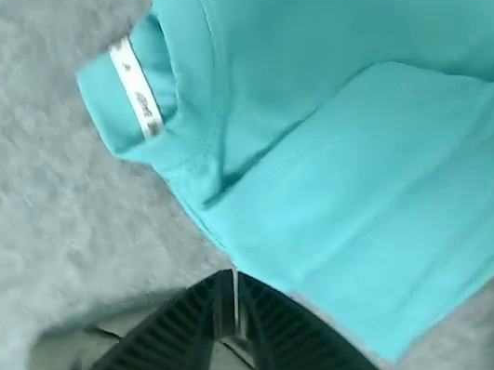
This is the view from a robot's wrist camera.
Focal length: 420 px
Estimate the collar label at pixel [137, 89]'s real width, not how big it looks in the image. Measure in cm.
1.2 cm
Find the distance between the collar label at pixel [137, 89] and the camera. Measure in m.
0.196 m
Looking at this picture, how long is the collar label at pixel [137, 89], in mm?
45 mm
